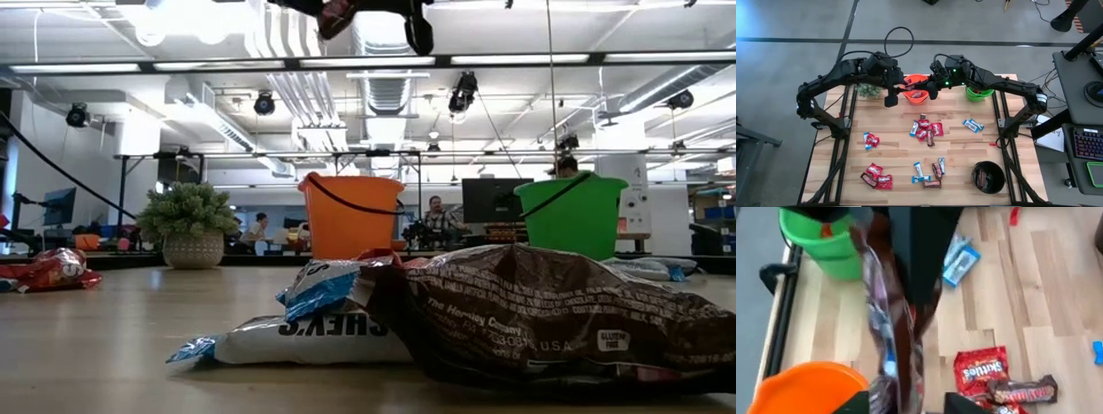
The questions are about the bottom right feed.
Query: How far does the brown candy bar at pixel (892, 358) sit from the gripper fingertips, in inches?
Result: roughly 0.7 in
